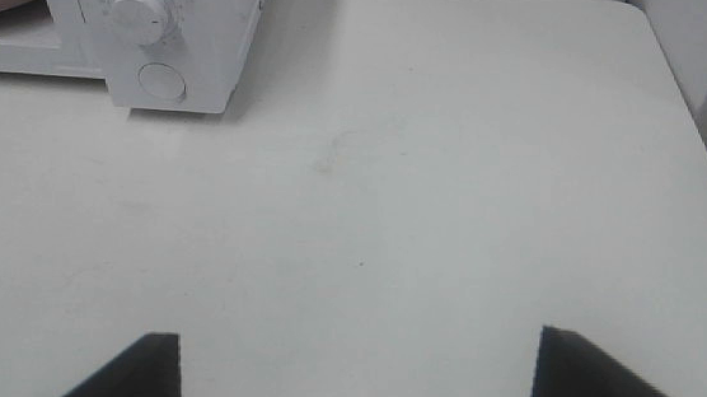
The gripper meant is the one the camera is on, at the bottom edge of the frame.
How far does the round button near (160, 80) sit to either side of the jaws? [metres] left by 0.146
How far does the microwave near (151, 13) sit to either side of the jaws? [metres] left by 0.134
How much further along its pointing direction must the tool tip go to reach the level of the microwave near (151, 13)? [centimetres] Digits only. 36.1
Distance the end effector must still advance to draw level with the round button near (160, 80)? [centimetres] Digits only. 40.8
